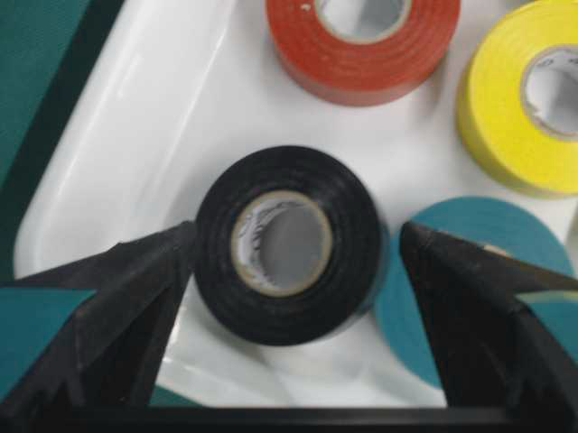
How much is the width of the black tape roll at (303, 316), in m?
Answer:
~0.065 m
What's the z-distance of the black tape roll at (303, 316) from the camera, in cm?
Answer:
~18.6 cm
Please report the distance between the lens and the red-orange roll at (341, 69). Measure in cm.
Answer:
~21.3 cm
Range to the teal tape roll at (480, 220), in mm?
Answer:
~202 mm
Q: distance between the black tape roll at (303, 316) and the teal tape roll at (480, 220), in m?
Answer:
~0.072 m
